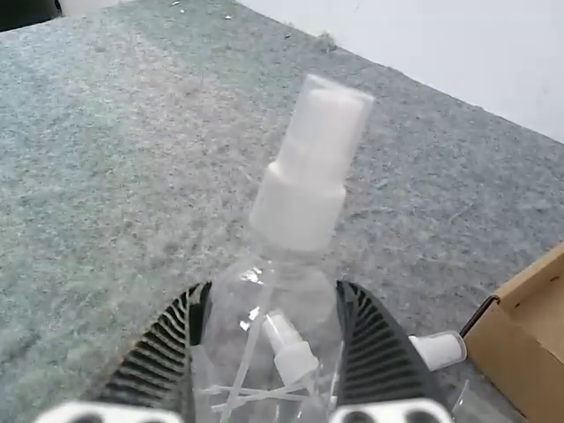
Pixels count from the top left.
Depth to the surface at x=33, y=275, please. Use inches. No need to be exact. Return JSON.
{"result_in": 10}
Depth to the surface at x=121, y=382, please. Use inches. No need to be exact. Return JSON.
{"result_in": 3}
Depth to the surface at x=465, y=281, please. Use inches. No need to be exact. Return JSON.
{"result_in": 12}
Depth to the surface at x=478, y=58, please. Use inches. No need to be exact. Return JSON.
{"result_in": 18}
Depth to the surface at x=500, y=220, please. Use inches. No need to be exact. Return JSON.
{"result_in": 14}
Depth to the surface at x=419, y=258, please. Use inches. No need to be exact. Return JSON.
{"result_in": 13}
